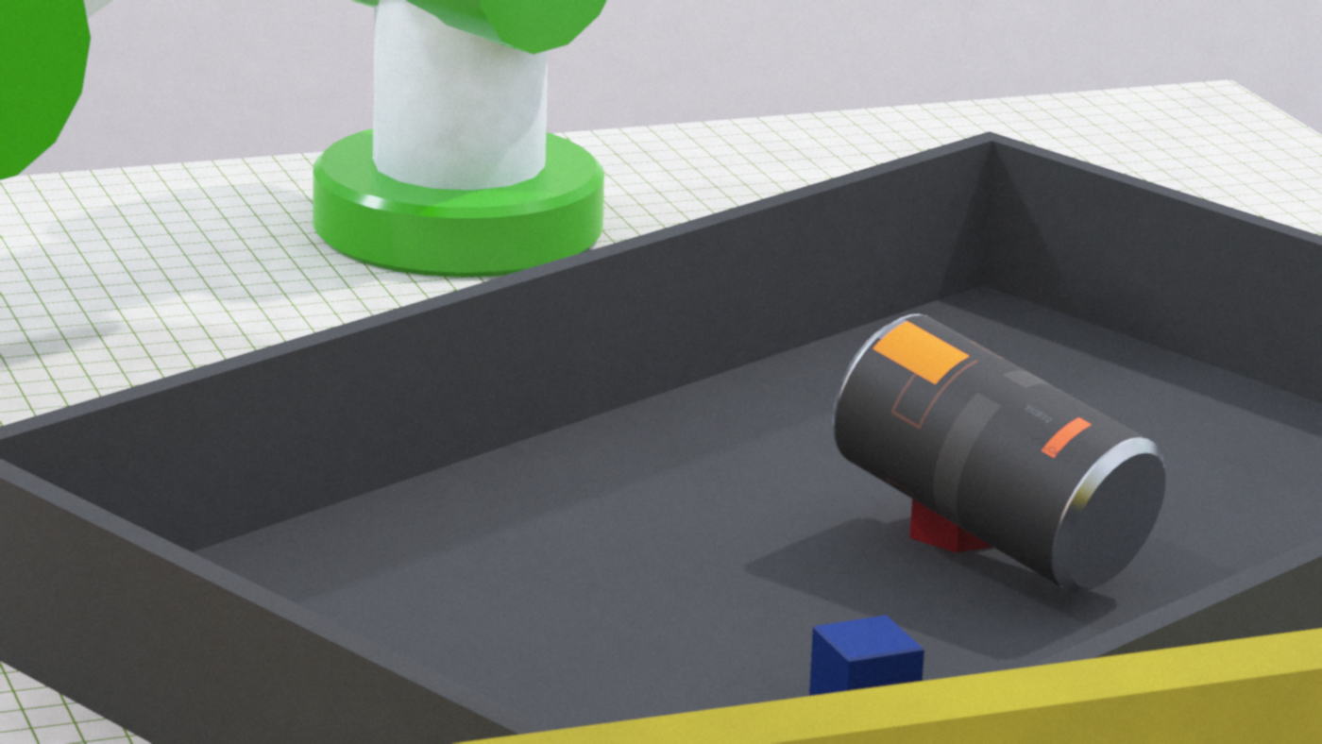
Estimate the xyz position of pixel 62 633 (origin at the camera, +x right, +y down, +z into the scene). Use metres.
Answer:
(-0.216, 0.094, 1.429)

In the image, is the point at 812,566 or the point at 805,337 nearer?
the point at 812,566

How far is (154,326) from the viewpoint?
5.882 feet

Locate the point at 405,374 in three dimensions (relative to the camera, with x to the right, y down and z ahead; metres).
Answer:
(-0.104, 0.001, 1.612)

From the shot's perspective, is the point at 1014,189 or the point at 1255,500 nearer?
the point at 1255,500

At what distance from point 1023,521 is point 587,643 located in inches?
6.77

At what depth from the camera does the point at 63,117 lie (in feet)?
5.53

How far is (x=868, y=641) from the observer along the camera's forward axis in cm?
142.8

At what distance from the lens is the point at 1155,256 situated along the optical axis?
179.4 centimetres

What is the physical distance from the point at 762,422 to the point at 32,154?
332 mm

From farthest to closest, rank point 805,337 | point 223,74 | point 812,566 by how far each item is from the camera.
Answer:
point 223,74 > point 805,337 > point 812,566

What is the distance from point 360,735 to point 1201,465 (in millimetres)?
493

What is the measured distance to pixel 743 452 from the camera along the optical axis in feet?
5.48

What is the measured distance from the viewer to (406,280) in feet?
6.10

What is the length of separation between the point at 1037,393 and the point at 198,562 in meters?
0.35

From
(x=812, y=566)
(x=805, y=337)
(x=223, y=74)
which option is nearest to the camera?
(x=812, y=566)

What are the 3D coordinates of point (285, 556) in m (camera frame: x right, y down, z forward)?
(-0.148, 0.073, 1.553)

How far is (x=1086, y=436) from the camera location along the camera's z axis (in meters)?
1.50

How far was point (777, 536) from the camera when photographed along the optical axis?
158.9cm

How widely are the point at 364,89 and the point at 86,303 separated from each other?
8.344ft

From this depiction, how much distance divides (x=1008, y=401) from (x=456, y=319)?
0.24m

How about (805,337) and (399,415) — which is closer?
(399,415)

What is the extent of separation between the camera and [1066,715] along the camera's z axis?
36.05 inches
